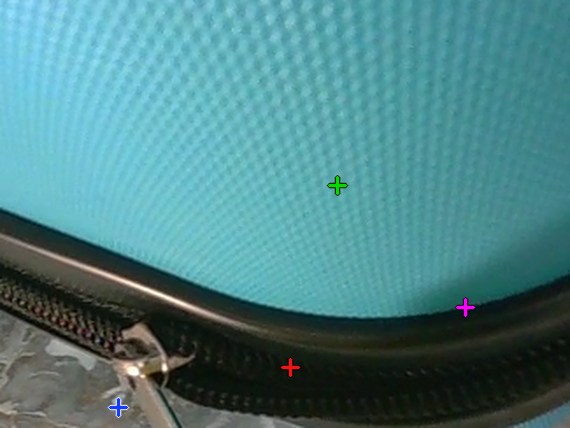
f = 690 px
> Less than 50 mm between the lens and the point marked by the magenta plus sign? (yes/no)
no
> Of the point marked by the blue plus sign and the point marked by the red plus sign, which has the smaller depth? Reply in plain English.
The point marked by the red plus sign, by the look of it.
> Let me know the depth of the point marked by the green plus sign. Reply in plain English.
Its depth is about 65 mm.
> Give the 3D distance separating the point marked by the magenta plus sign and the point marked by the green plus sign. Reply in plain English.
About 23 mm, straight-line.
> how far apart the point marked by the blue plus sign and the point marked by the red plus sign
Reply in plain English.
Just about 147 mm.
